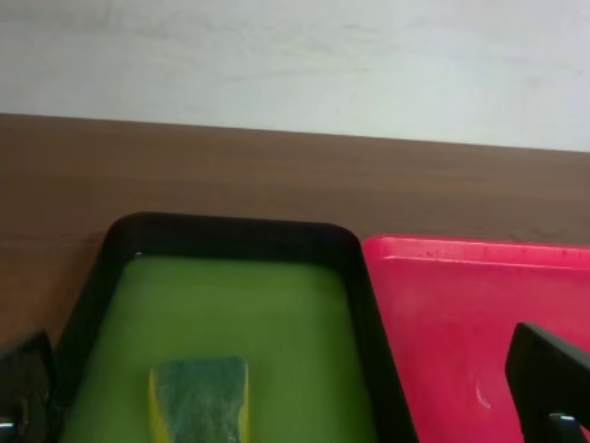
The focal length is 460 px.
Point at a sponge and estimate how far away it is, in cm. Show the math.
Pixel: (196, 386)
Edges: (149, 399), (247, 399)
Apparent size = 247 - 149 = 98 px
True size: about 5.2 cm
Distance = focal length * true size / apparent size = 460 * 5.2 / 98 = 24.4 cm
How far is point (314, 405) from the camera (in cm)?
27.2
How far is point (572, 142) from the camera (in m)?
0.685
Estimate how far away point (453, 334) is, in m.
0.337
